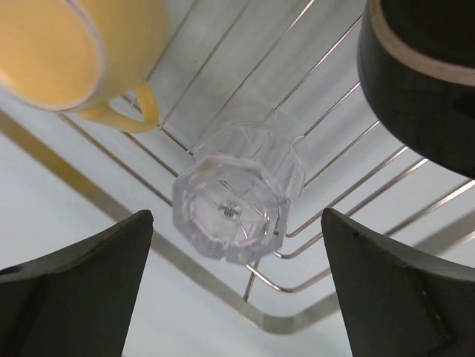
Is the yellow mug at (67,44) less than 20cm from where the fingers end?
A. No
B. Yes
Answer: B. Yes
